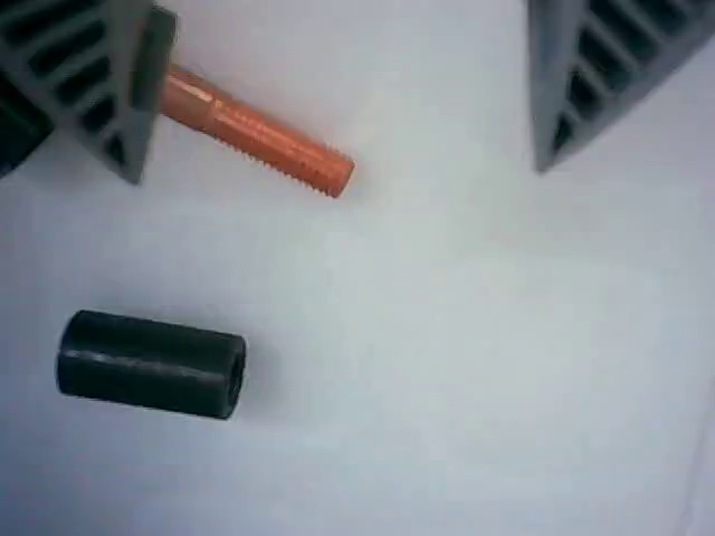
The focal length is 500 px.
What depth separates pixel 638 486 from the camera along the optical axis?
19.4 centimetres

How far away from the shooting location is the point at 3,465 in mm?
191

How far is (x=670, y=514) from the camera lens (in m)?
0.19

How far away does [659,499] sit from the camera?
19.3cm

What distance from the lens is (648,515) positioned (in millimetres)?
191

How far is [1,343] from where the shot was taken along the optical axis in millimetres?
195

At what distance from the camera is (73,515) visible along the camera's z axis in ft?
0.62

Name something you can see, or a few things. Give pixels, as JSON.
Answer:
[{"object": "black sleeve", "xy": [151, 365]}, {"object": "copper bolt", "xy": [253, 130]}]

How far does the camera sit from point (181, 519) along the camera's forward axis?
188mm
